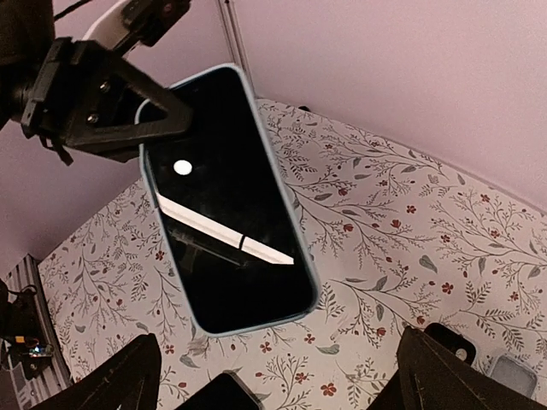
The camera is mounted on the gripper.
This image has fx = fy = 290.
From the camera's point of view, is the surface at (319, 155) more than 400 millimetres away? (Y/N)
Y.
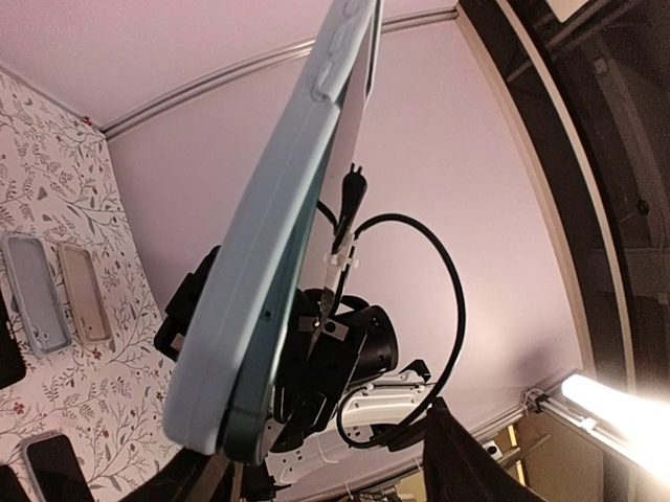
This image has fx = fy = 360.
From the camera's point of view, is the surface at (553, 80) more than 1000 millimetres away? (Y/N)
Y.
